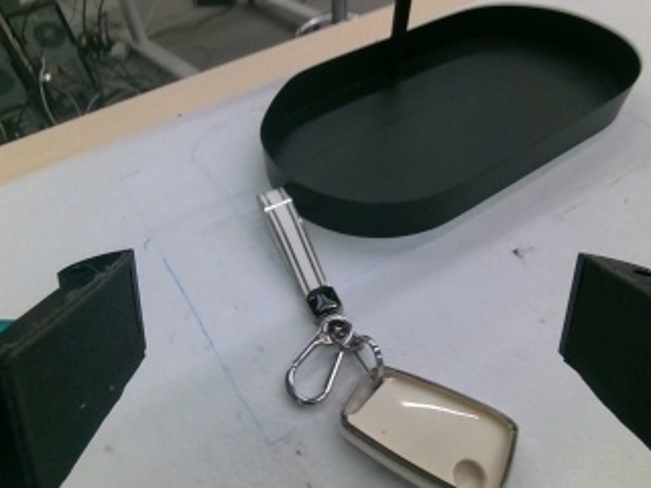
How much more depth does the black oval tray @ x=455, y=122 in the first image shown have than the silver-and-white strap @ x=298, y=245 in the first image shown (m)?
0.088

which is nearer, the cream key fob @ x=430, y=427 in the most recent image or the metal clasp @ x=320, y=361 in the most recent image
cream key fob

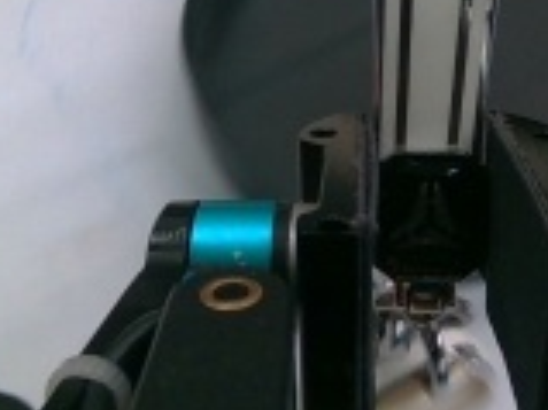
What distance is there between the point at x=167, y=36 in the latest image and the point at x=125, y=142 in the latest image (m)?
0.041

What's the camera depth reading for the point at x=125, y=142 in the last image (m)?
0.233

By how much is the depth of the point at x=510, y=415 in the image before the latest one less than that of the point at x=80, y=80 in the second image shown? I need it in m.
0.044

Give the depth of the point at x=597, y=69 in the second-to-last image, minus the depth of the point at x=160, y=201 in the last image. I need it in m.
0.139

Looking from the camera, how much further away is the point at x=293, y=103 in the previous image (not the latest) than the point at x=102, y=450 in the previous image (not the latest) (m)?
0.141

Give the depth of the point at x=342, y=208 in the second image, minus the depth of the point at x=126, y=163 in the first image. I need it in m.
-0.238

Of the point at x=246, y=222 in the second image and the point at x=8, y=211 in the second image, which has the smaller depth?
point at x=246, y=222 in the second image

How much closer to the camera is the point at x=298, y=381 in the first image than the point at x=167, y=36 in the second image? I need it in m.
0.038

